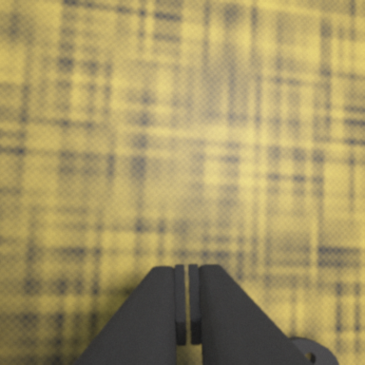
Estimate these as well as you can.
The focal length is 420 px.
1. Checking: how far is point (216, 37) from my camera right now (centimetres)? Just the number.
13.0
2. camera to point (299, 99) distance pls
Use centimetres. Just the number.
13.5
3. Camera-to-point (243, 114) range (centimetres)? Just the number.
13.0
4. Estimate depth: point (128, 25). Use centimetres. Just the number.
12.5
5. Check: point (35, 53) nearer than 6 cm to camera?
No.
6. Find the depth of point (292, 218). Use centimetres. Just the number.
13.1
